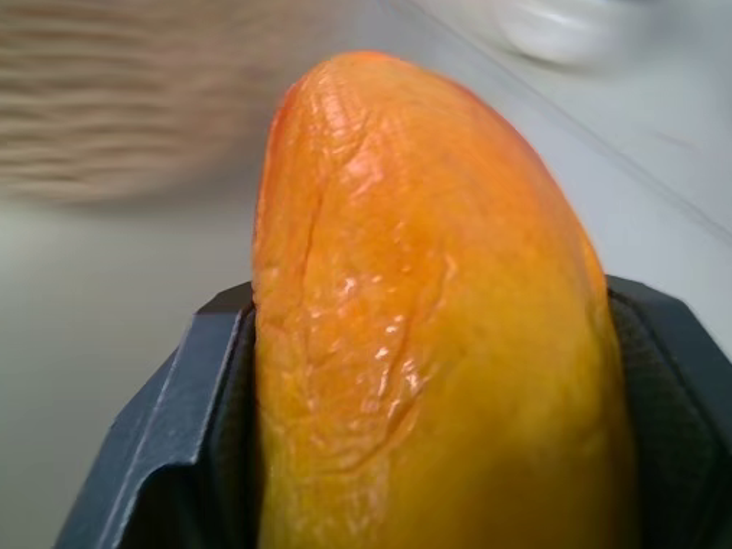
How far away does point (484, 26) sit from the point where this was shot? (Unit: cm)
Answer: 27.5
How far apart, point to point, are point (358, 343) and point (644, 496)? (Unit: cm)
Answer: 3.9
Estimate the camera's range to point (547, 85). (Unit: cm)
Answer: 28.1
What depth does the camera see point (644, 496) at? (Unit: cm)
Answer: 6.7
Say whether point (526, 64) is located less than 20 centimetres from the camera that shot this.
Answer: No.
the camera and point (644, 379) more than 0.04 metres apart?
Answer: Yes.
